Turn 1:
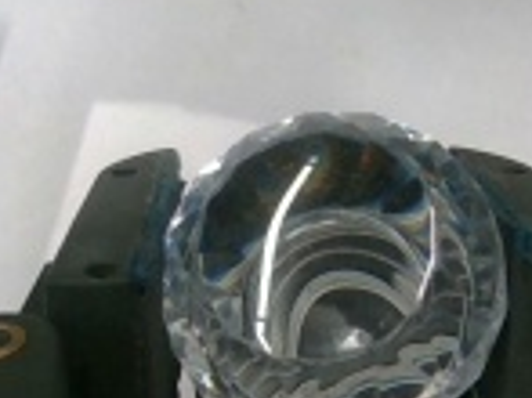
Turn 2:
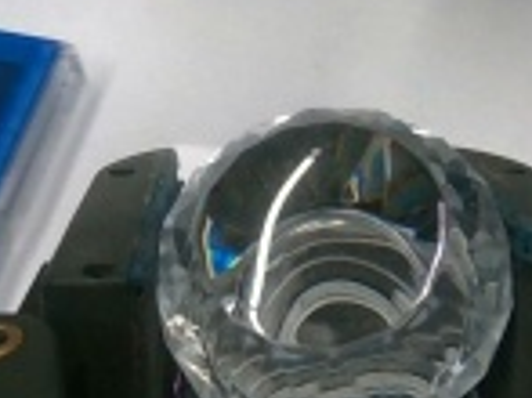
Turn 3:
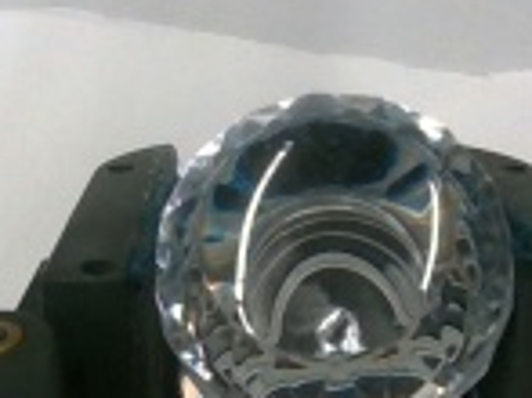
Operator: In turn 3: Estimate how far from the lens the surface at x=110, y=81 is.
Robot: roughly 154 mm
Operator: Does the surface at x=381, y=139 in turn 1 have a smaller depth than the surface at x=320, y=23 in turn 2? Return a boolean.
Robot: true
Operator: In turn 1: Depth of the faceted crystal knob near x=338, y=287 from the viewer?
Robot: roughly 96 mm
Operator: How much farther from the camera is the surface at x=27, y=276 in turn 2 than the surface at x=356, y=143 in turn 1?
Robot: 95 mm
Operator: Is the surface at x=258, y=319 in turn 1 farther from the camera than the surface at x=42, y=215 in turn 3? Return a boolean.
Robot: false
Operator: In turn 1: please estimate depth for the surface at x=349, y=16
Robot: roughly 189 mm
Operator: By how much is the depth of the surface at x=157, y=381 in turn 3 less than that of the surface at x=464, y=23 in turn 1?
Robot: 100 mm
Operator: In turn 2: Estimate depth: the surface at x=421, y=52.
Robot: roughly 219 mm
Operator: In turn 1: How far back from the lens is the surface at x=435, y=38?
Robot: roughly 185 mm
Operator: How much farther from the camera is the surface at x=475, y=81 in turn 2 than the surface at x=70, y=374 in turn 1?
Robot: 134 mm
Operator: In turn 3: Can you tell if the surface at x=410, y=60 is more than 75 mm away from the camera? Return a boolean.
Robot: true
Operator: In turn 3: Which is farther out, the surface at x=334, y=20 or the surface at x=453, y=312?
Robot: the surface at x=334, y=20
